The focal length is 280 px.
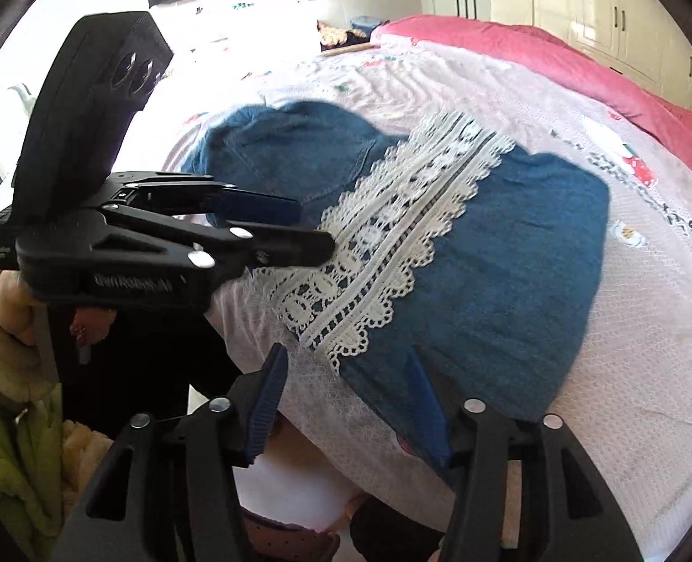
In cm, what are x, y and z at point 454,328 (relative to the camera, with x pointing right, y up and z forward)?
(5.2, -2.3, 12.5)

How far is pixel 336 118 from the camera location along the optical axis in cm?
24.4

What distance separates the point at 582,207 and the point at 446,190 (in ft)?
0.32

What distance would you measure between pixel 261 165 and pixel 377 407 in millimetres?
192

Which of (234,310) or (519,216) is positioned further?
(234,310)

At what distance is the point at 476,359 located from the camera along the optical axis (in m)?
0.12

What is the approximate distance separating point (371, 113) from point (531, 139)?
0.21m

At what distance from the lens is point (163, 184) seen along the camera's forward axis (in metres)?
0.13

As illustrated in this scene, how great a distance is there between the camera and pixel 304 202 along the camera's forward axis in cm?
19.5

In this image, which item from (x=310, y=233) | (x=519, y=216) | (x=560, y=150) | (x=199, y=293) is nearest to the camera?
(x=199, y=293)

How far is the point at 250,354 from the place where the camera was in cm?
20.4

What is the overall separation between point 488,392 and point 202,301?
0.12 meters

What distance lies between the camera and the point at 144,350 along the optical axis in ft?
0.77

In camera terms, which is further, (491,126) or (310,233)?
(491,126)

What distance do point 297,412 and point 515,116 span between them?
43.1 centimetres

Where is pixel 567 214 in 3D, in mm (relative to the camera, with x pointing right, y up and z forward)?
(137, 41, 130)

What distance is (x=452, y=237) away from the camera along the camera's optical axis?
0.14m

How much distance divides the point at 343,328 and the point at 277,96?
0.46 m

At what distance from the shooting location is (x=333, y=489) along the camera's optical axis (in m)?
0.44

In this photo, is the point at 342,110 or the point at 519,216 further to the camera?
the point at 342,110

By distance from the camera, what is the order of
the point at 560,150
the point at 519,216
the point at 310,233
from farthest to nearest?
the point at 560,150 > the point at 519,216 > the point at 310,233

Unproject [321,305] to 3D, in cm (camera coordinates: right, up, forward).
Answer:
(-1.2, -1.2, 13.9)

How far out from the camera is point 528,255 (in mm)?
125
